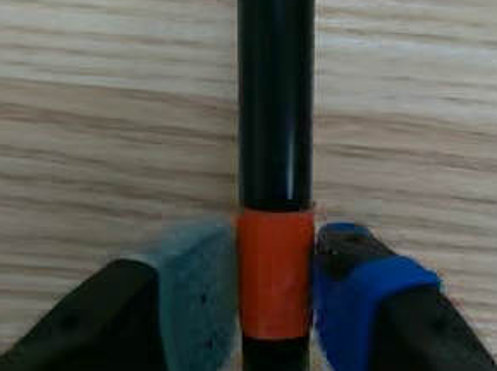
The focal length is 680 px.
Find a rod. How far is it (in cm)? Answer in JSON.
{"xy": [276, 21], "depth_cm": 10.4}
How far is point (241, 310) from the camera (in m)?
0.12
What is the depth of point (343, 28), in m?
0.13
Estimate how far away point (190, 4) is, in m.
0.12
